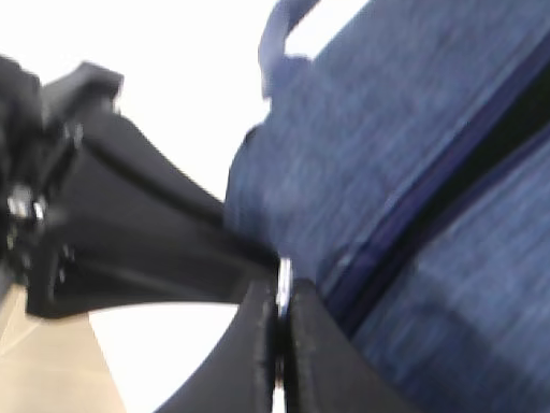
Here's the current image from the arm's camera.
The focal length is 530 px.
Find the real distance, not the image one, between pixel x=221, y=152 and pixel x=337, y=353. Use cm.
35.0 centimetres
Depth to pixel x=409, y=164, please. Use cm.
14.0 centimetres
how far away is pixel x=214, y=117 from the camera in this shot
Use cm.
45.2 centimetres
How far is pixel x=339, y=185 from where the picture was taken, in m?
0.144 metres
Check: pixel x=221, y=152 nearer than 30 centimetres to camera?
No
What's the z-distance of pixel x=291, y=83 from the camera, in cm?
15.5 centimetres
